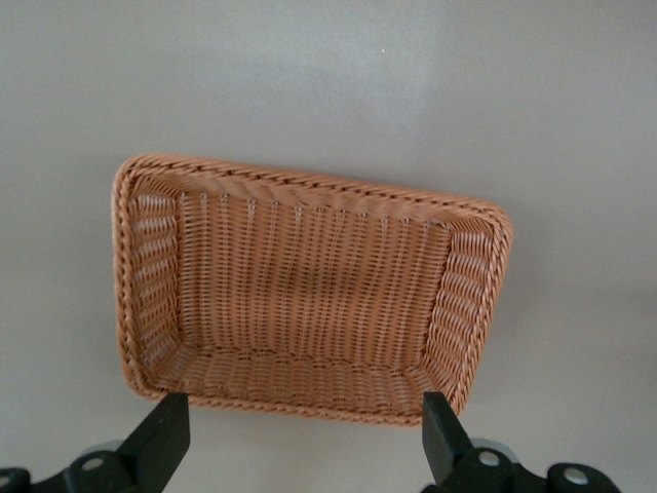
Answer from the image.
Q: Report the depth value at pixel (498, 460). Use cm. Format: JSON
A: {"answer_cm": 10.2}
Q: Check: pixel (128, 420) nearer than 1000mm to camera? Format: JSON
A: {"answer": true}
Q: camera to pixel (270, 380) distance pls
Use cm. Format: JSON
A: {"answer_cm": 41.8}
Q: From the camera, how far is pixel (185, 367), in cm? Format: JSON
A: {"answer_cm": 41.7}
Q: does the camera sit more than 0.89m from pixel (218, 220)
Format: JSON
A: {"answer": false}
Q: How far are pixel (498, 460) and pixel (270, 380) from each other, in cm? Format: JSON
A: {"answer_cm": 34.4}
